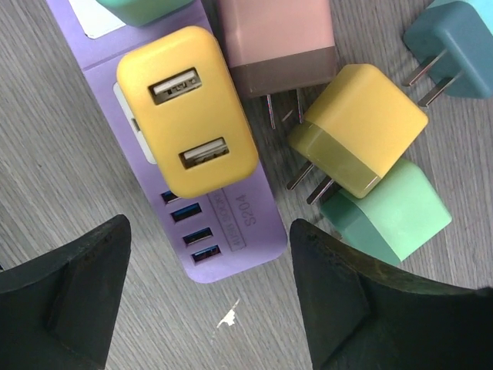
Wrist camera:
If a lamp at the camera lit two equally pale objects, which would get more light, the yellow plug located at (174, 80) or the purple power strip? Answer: the yellow plug
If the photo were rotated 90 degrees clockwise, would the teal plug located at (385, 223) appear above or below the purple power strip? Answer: below
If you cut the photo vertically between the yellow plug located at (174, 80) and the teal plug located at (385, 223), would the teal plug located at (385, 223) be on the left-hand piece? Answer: no
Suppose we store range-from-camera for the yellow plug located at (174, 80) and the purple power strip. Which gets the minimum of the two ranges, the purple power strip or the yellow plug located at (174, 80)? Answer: the yellow plug
